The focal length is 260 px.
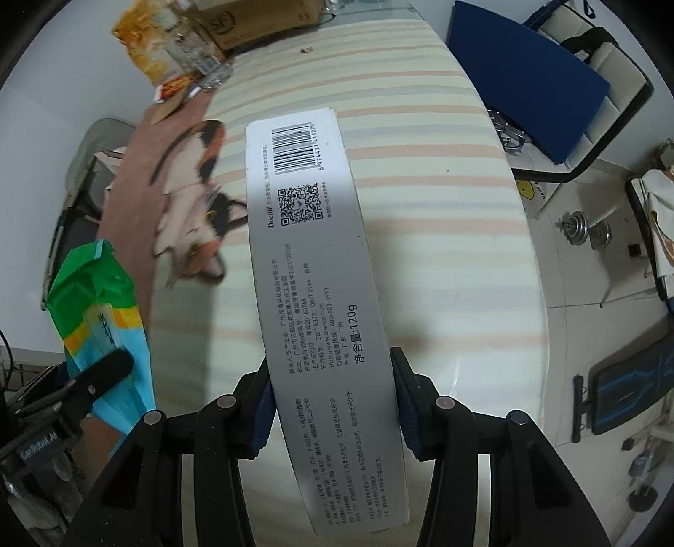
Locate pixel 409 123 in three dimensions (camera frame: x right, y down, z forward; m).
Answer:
(0.077, -0.168, 0.223)

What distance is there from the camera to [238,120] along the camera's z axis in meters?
0.295

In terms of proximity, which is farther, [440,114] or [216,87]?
[216,87]

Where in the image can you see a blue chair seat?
[526,75]

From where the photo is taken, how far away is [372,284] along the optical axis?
10.0cm

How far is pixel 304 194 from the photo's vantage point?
0.104 m

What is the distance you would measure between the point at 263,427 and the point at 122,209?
0.484m

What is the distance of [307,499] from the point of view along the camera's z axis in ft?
0.286

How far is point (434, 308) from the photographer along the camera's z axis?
18.9cm

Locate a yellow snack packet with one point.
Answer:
(147, 46)

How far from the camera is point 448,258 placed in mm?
192

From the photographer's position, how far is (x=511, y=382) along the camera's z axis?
16.1cm

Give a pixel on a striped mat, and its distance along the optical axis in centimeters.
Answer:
[442,235], 19.6 centimeters

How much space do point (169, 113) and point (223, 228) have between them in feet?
1.331

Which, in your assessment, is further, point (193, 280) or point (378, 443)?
point (193, 280)

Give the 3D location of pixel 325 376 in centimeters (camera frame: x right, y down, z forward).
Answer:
(-0.3, 3.4, 9.4)

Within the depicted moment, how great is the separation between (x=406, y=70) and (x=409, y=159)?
163 mm

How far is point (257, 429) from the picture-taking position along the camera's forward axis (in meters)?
0.071

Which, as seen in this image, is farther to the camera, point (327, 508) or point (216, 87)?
point (216, 87)

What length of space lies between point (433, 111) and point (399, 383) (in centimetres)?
27.3

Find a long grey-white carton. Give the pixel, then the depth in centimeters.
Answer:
(319, 303), 9.8 centimeters
